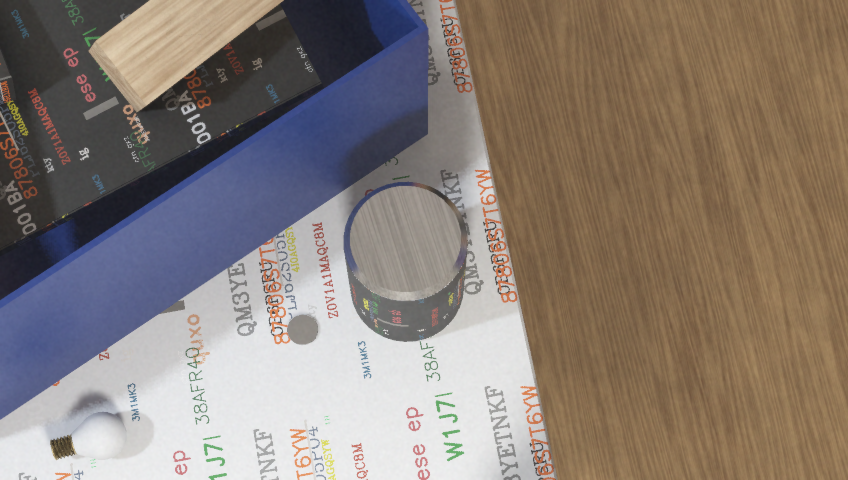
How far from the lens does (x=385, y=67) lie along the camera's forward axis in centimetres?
95.8

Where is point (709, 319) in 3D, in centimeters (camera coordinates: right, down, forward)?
(32.3, 9.0, 186.0)

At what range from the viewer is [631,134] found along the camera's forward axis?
75.85 inches

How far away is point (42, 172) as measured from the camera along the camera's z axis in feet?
3.270

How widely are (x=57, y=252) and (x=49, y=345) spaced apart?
10.5 cm

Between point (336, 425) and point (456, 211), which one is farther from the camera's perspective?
point (336, 425)

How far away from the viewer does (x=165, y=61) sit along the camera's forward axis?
0.953m

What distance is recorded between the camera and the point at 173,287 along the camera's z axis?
1048 millimetres

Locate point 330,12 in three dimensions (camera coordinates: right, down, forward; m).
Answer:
(-0.064, -0.156, 1.129)

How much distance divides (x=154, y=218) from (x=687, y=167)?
1089 millimetres

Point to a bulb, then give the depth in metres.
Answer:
[93,438], 1.019 metres

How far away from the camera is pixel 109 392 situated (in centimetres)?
105.8

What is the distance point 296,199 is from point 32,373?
0.197 metres

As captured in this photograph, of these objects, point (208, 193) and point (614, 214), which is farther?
point (614, 214)

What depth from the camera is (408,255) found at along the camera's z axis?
97.0 centimetres

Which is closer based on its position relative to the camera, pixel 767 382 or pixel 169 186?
pixel 169 186

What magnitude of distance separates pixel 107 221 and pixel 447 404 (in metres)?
0.256

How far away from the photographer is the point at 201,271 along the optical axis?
1056 mm
